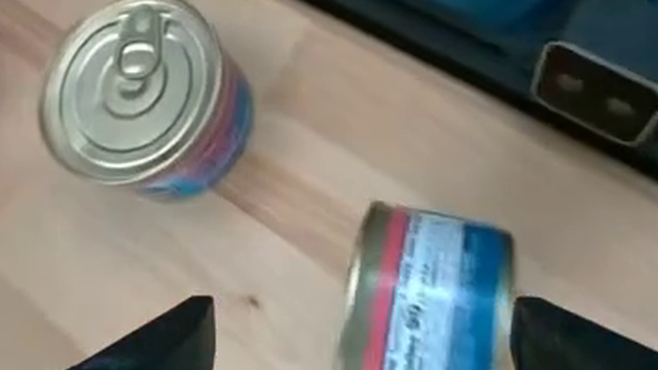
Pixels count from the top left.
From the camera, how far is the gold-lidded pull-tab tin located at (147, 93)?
Around 24 cm.
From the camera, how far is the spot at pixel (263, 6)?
Around 29 cm.
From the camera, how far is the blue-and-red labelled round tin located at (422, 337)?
Around 15 cm.
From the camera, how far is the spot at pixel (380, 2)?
Around 27 cm.
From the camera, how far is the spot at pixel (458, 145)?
Around 25 cm.
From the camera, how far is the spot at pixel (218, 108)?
Around 24 cm.
